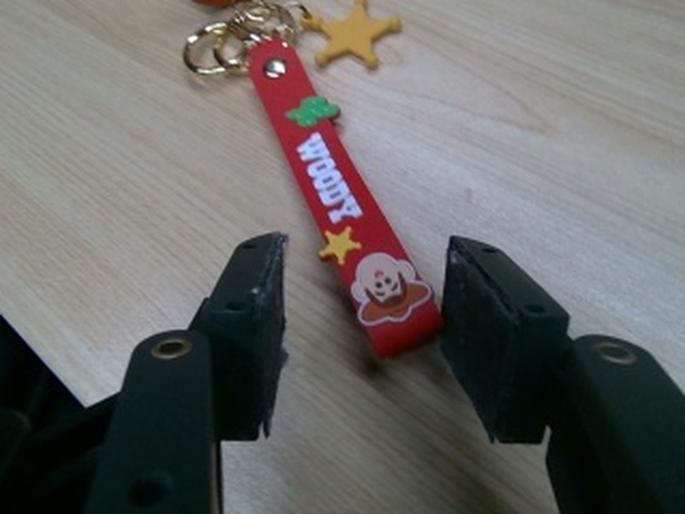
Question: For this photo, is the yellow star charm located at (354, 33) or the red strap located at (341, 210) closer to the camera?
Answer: The red strap.

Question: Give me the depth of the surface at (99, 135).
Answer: 15.5 centimeters.

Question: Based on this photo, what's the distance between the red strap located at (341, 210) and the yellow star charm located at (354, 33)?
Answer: 6.9 centimeters.

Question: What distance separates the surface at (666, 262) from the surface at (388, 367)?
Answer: 6.9 centimeters.

